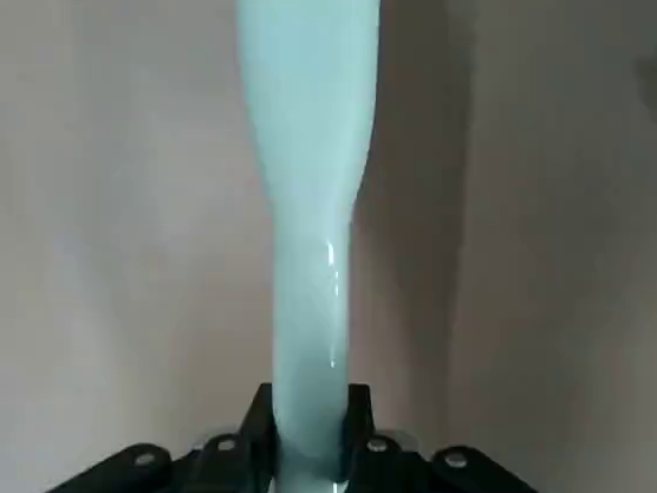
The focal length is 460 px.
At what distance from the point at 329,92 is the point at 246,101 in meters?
0.02

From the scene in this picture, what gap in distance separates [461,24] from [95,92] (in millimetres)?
186

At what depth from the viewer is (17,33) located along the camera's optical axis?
23.4 centimetres

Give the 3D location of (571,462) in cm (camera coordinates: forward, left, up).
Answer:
(29.8, -16.4, -14.6)

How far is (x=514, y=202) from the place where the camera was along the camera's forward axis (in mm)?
240

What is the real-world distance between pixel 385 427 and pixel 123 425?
0.18m

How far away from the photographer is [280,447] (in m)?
0.14

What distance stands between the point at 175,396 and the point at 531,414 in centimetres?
23.5

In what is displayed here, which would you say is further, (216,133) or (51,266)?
(51,266)

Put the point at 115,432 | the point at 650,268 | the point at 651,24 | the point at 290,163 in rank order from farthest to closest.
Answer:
the point at 115,432
the point at 650,268
the point at 651,24
the point at 290,163

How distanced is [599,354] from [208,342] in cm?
23.9

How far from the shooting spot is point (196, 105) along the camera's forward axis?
0.24 meters

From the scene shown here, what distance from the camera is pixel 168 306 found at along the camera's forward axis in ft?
0.93

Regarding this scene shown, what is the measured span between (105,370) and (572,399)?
30.4 cm

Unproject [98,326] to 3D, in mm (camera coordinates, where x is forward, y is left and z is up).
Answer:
(294, 147, -52)

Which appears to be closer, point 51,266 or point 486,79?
point 486,79

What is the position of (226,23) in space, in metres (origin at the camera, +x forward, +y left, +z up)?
(0.223, 0.049, 0.107)

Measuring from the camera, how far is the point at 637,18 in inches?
8.05

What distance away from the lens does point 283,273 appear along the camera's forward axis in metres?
0.14

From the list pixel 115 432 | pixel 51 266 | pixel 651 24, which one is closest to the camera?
pixel 651 24

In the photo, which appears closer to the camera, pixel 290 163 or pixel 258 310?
pixel 290 163

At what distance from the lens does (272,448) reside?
0.13 m

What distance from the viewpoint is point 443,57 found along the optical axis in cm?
21.8
